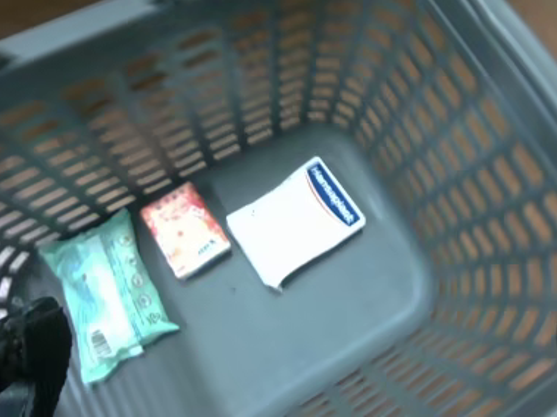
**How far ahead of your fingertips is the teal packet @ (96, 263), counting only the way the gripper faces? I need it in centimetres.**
The forward distance from the fingertips along the approach axis to the teal packet @ (96, 263) is 25.5 cm.

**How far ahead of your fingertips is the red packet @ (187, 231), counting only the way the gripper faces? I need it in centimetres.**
The forward distance from the fingertips along the approach axis to the red packet @ (187, 231) is 28.2 cm.

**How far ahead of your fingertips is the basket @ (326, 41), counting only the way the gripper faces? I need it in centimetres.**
The forward distance from the fingertips along the approach axis to the basket @ (326, 41) is 29.7 cm.

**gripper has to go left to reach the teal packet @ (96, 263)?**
yes

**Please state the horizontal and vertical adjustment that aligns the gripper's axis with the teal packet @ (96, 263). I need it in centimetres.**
The alignment correction needed for the teal packet @ (96, 263) in the gripper's own frame is 19.1 cm to the left and 19.3 cm down.

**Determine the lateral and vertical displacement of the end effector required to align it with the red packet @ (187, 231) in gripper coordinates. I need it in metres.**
To center the red packet @ (187, 231) on the tool axis, the gripper moves 0.117 m to the left and 0.178 m down.

